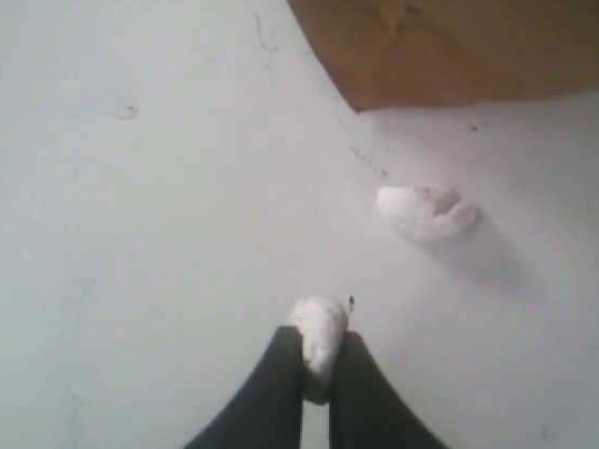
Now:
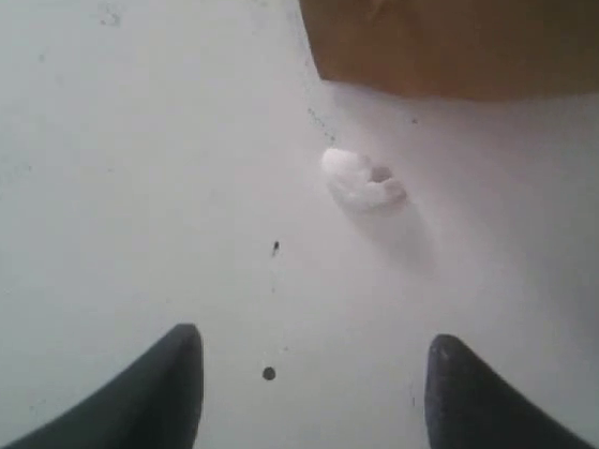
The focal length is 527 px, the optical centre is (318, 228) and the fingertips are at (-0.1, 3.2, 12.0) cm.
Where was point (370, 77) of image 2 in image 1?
[407, 99]
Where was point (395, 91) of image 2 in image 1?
[441, 105]
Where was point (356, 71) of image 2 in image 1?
[389, 97]
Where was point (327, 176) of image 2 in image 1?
[386, 218]
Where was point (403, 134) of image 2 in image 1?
[464, 147]
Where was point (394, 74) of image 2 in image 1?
[433, 91]
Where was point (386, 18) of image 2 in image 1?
[408, 35]
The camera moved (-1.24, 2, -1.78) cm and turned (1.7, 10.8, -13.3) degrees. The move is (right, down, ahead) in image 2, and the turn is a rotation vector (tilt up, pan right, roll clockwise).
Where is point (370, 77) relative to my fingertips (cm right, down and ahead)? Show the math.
Match in image 1: (407, 99)
Lens distortion: small
Corrected for the turn = (407, 99) rotated by (-1.7, -10.8, 13.3) degrees = (332, 130)
Parallax in y = 130 - 77 = 53 px
Pixels from centre = 130 - 228 = -98 px
Depth = (focal length * move down - pixels from centre * move ahead) / parallax = (527 * 2 - (-98) * (-1.78)) / 53 = (1054 - 174.44) / 53 = 879.56 / 53 = 16.6 cm
Right of the camera = (x - centre x) * depth / focal length = (370 - 318) * 16.6 / 527 = 1.6 cm
Down from the camera = (y - centre y) * depth / focal length = (77 - 228) * 16.6 / 527 = -4.8 cm
Offset = (right, down, depth) - fingertips = (1.6, -4.8, 16.6) - (-0.1, 3.2, 12.0) = (1.7, -8.0, 4.6) cm
Between the fingers? no
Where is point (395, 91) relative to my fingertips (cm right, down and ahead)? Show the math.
Match in image 1: (441, 105)
Lens distortion: small
Corrected for the turn = (441, 105) rotated by (-1.7, -10.8, 13.3) degrees = (362, 144)
Parallax in y = 144 - 91 = 53 px
Pixels from centre = 144 - 228 = -84 px
Depth = (focal length * move down - pixels from centre * move ahead) / parallax = (527 * 2 - (-84) * (-1.78)) / 53 = (1054 - 149.52) / 53 = 904.48 / 53 = 17.1 cm
Right of the camera = (x - centre x) * depth / focal length = (395 - 318) * 17.1 / 527 = 2.5 cm
Down from the camera = (y - centre y) * depth / focal length = (91 - 228) * 17.1 / 527 = -4.4 cm
Offset = (right, down, depth) - fingertips = (2.5, -4.4, 17.1) - (-0.1, 3.2, 12.0) = (2.6, -7.6, 5.1) cm
Between the fingers? no
